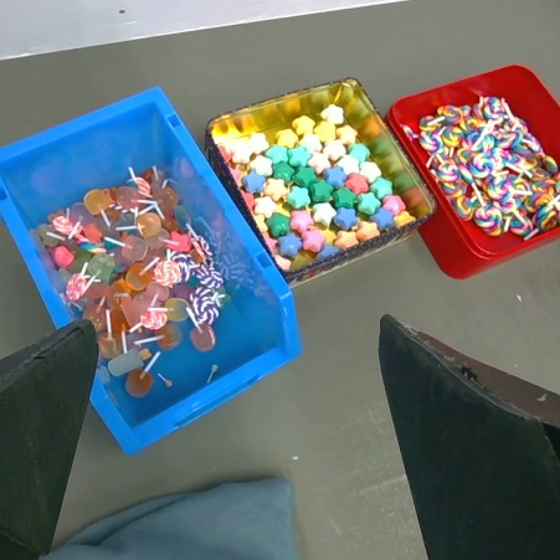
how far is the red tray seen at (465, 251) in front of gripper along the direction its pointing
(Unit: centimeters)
21.9 cm

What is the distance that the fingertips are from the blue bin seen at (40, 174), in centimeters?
30.0 cm

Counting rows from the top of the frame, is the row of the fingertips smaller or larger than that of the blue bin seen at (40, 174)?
larger

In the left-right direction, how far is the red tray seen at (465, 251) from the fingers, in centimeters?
right 21.1 cm

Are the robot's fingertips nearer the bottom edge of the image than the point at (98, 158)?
yes

